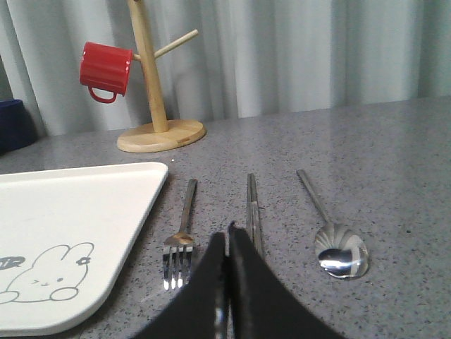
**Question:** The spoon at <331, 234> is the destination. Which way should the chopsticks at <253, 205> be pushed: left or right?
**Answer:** right

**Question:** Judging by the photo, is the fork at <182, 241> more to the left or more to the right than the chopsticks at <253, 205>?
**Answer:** left

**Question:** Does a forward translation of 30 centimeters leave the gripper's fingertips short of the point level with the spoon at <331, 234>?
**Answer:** no

